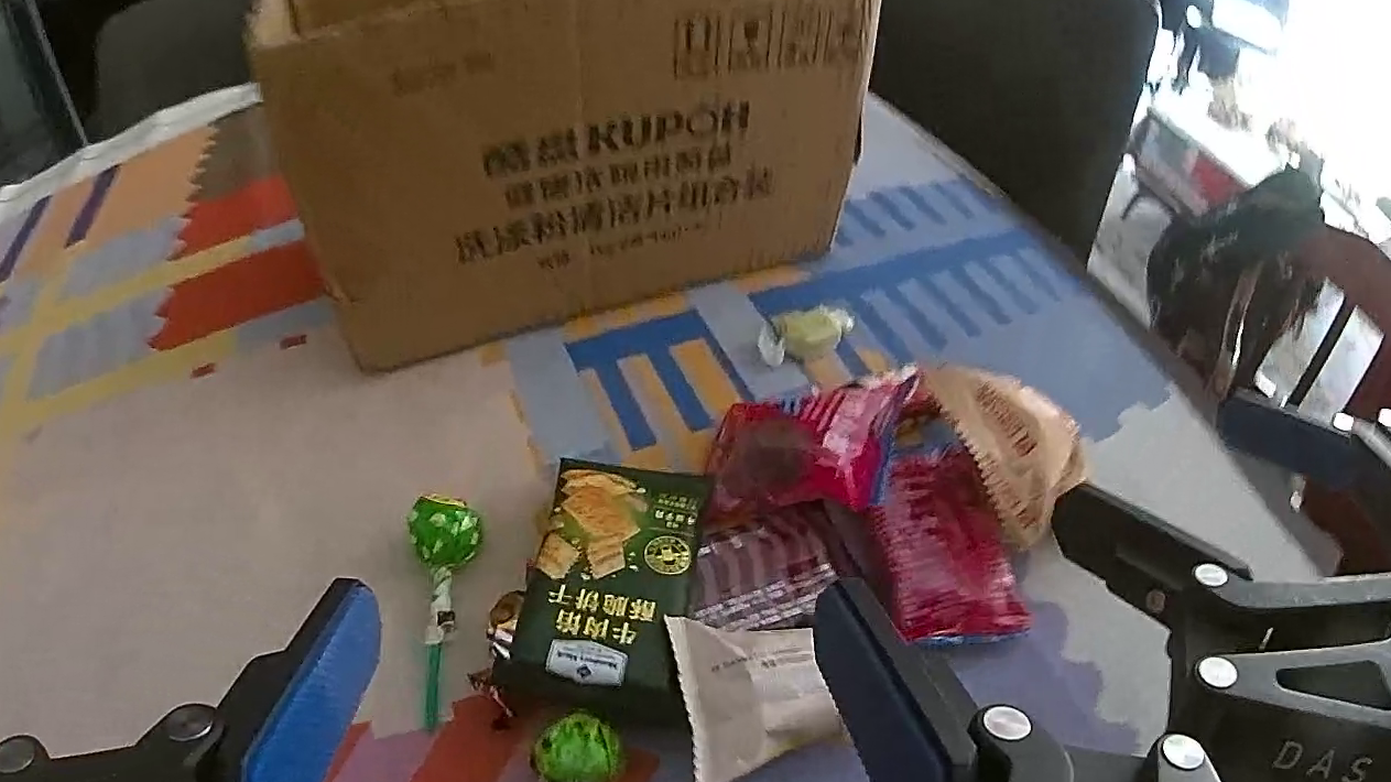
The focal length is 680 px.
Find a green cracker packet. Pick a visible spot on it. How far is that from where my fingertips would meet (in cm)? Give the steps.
Where the fingertips would meet: pixel (594, 586), depth ≈ 13.1 cm
Green cracker packet: pixel (612, 566), depth ≈ 19.3 cm
Ahead = object depth − fingertip depth = 19.3 − 13.1 = 6.2 cm
Right of the fingertips ≈ 0.5 cm
Down from the fingertips ≈ 1.1 cm
Total distance = √(ahead² + right² + down²) = √(6.2² + 0.5² + 1.1²) = 6.3 cm
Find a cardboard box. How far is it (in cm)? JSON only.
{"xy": [551, 119], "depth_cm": 21.4}
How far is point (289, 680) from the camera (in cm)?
8.0
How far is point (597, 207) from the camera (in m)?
0.25
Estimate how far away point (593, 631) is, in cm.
17.8
